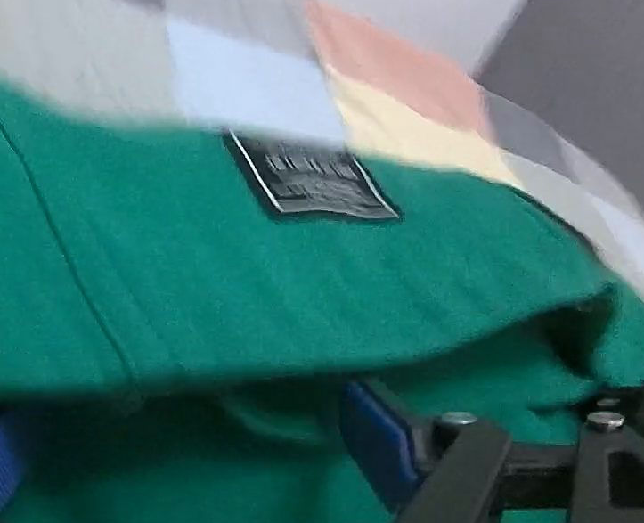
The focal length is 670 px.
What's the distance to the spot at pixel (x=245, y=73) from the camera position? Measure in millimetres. 608
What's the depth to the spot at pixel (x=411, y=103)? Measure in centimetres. 74.6
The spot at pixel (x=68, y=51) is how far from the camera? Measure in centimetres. 49.1
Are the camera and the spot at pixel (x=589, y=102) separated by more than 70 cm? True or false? true
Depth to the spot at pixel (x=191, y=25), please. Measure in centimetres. 63.0
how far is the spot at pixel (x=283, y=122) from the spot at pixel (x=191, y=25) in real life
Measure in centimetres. 15.9
